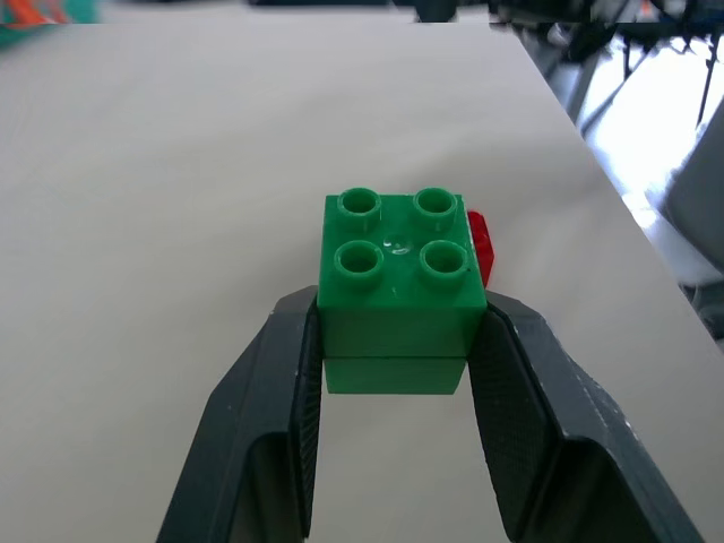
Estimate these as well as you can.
[request] How far away does the point at (295, 372) sit from the point where this was shot, in cm? Use a full sentence.
[reply] In this image, the depth of the point at (295, 372) is roughly 6.6 cm.
[request] 10 cm — is the point at (716, 371) closer than that to the camera?
[reply] No
[request] Check whether the point at (309, 387) lies at a greater depth than the point at (402, 229).
[reply] No
